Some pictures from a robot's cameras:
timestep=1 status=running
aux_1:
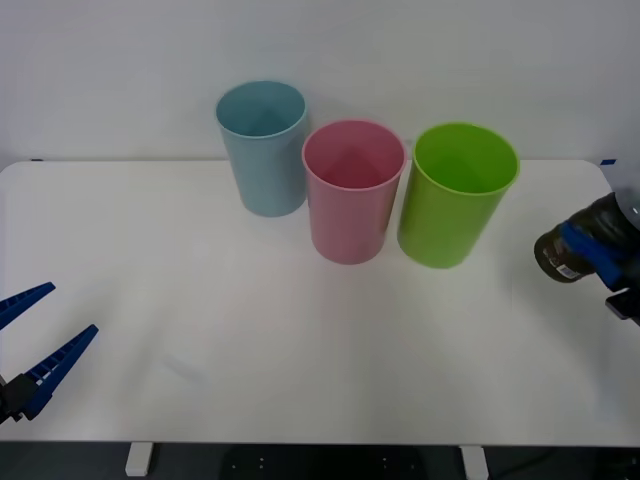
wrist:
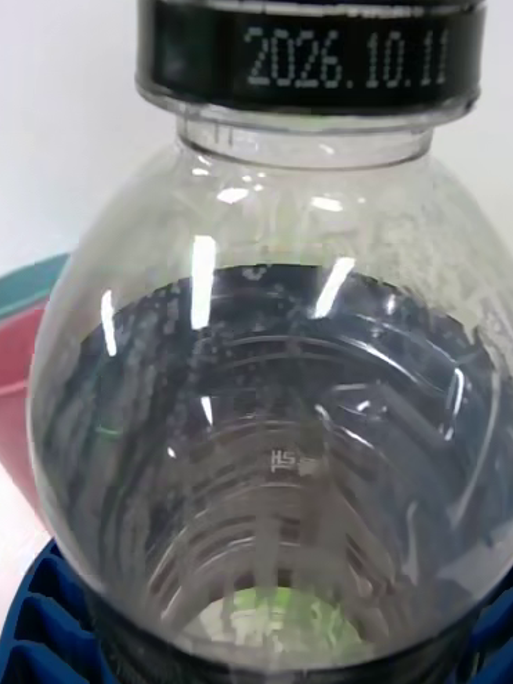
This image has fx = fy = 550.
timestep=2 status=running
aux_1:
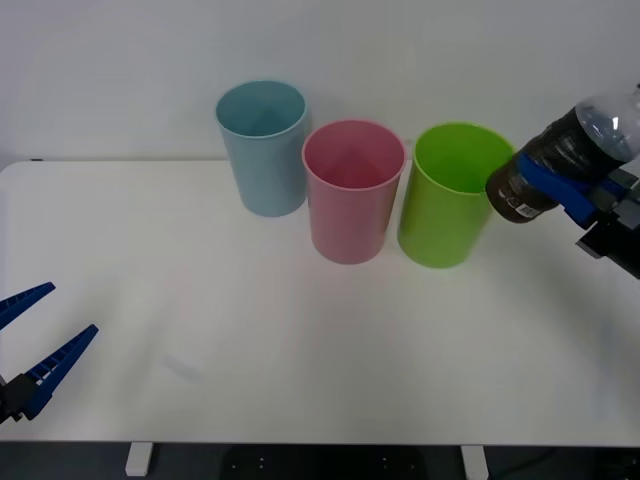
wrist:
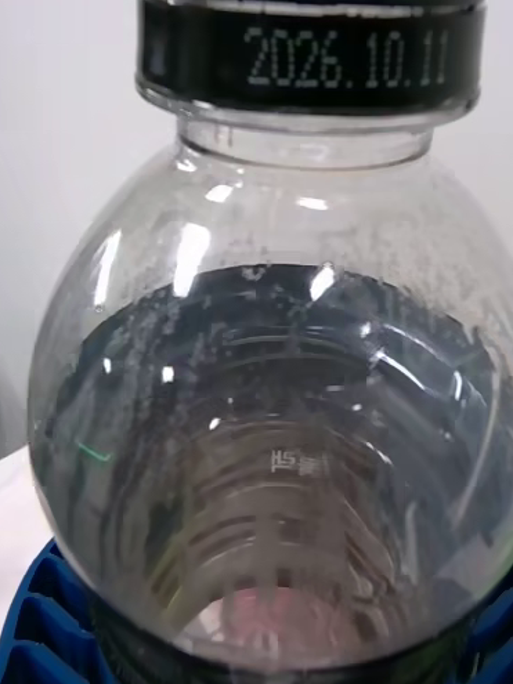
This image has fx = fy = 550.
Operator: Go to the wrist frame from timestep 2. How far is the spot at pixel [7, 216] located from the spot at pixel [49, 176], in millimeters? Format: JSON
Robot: {"result_mm": 238}
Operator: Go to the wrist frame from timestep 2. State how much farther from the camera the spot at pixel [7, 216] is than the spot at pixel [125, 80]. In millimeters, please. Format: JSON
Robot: {"result_mm": 416}
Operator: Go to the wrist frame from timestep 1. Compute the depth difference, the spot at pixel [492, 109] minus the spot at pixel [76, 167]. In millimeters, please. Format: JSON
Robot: {"result_mm": -185}
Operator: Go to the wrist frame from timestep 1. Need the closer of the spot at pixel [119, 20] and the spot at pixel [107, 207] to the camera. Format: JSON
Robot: {"result": "spot at pixel [119, 20]"}
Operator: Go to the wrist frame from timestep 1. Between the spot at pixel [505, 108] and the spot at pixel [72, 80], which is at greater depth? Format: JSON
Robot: {"result": "spot at pixel [72, 80]"}
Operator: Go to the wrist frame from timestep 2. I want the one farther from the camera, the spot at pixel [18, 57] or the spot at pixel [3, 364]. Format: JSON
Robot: {"result": "spot at pixel [3, 364]"}
